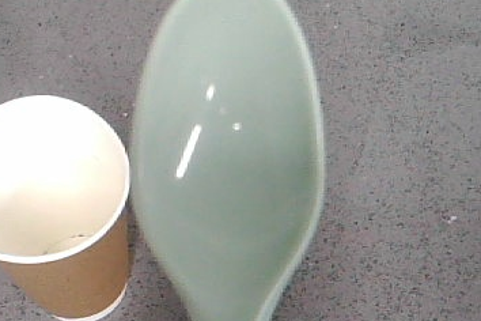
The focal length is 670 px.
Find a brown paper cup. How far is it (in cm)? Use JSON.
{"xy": [33, 177], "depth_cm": 36.7}
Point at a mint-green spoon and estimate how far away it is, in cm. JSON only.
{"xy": [226, 132], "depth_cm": 12.8}
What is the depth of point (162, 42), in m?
0.138
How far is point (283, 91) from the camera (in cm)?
13.3
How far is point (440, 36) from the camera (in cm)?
52.9
